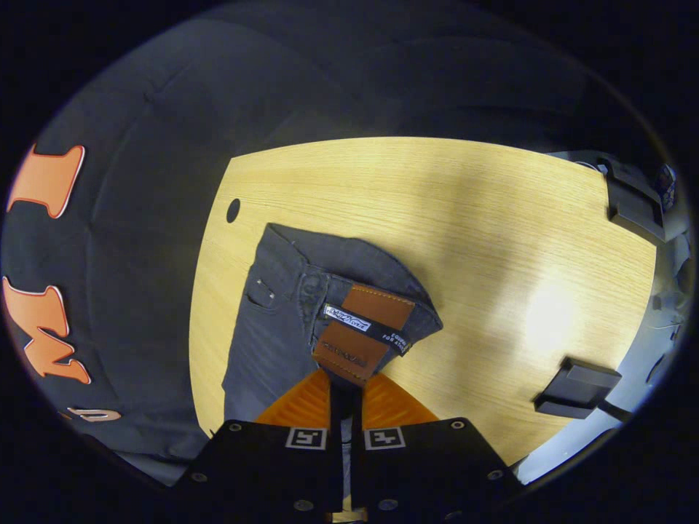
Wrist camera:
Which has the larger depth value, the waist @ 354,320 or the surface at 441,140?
The surface at 441,140
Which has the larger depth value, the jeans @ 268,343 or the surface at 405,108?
The surface at 405,108
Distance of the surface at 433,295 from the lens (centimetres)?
~20.1 cm
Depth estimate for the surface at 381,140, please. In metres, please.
~0.254 m
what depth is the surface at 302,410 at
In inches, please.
~3.3 in
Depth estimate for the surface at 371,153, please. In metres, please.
~0.259 m
